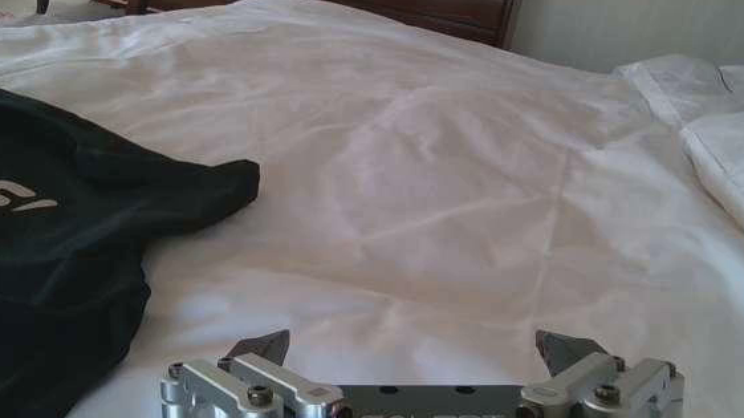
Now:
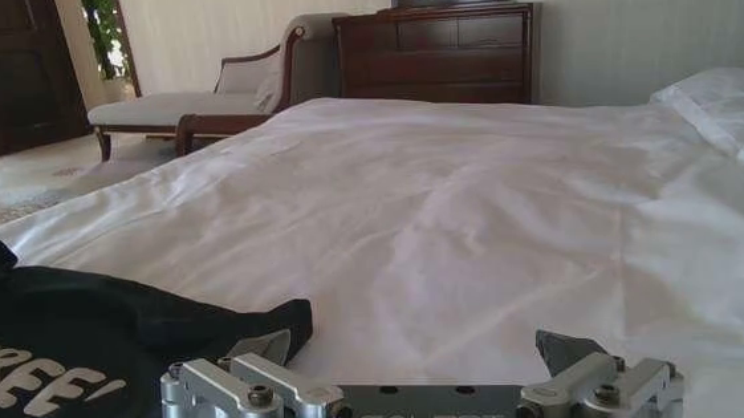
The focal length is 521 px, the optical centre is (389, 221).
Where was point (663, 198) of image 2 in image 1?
[607, 150]
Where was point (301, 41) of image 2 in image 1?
out of view
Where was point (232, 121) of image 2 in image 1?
out of view
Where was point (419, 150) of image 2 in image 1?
[387, 62]
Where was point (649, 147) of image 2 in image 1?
[604, 108]
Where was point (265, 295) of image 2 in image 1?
[215, 153]
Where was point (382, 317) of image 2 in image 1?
[328, 197]
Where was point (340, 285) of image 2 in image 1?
[290, 162]
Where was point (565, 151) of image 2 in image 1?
[527, 94]
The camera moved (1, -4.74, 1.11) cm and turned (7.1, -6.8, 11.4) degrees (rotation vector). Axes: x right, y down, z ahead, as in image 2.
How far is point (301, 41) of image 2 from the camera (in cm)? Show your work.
In image 1: out of view, so can't triangulate
Estimated depth: about 298.1 cm
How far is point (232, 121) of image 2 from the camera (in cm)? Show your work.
In image 1: out of view, so can't triangulate
Estimated depth: about 180.2 cm
